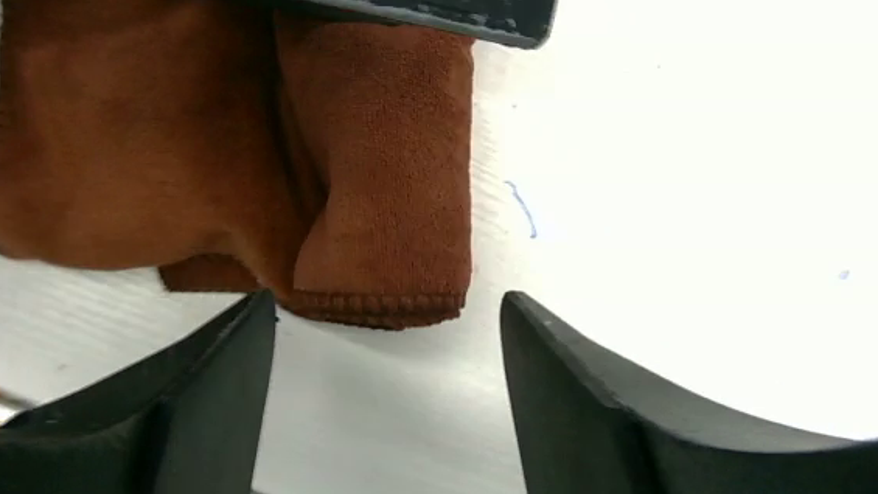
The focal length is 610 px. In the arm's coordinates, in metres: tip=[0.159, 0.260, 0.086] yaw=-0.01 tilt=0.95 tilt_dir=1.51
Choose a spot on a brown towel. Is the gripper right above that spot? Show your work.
Brown towel: pixel (233, 146)
Going straight down, the gripper lands at: (382, 303)
Offset right in the image ≈ -0.047 m
Offset up in the image ≈ 0.050 m
Image right, in the arm's axes = (cos(yaw), sin(yaw)) = (cos(-0.01), sin(-0.01)) = (1.000, -0.010)
Image up, in the arm's axes = (-sin(yaw), cos(yaw)) = (0.010, 1.000)
Move = offset right × image right + offset up × image up = -0.047 × (1.000, -0.010) + 0.050 × (0.010, 1.000) = (-0.046, 0.050) m
New position = tip + move = (0.159, 0.260) + (-0.046, 0.050) = (0.113, 0.310) m
Distance to move = √((-0.046)² + 0.050²) = 0.068 m
Lined up (within 0.02 m)? 0.068 ≥ 0.02, so no
